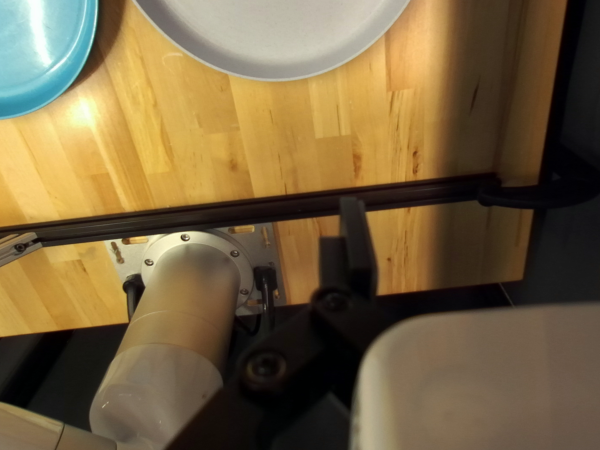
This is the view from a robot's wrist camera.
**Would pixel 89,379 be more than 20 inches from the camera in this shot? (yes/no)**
yes

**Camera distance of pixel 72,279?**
20.7 inches

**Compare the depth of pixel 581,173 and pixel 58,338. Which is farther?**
pixel 58,338

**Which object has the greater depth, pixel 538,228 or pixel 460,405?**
pixel 538,228

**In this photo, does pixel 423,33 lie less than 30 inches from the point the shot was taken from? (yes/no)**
yes

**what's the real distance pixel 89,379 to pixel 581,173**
30.1 inches

